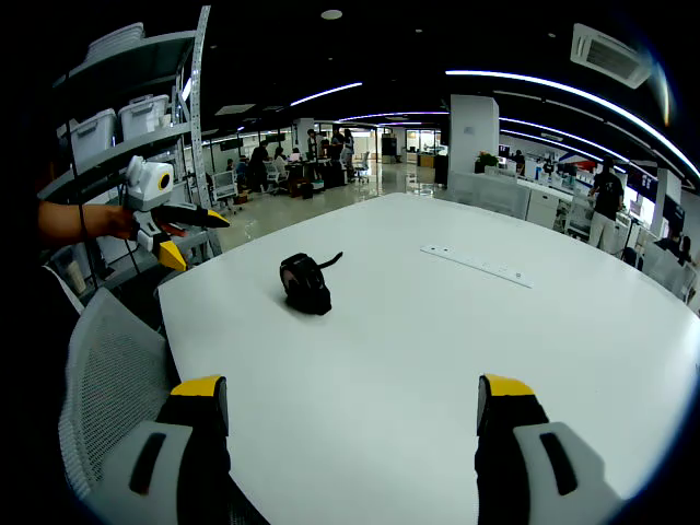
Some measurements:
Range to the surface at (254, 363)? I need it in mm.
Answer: 288 mm
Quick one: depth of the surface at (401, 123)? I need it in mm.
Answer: 5207 mm
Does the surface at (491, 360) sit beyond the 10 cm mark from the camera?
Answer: yes
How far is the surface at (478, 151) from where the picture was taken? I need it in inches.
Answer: 161.3 in
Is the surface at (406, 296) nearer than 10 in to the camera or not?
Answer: no
